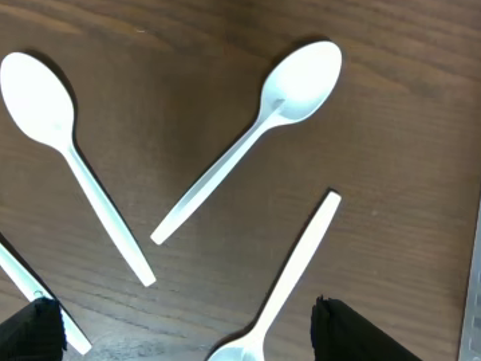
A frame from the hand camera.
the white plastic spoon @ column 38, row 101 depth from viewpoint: 274 millimetres.
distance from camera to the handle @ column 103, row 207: 277 millimetres.
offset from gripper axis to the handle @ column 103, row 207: Left by 50 millimetres, down by 72 millimetres.
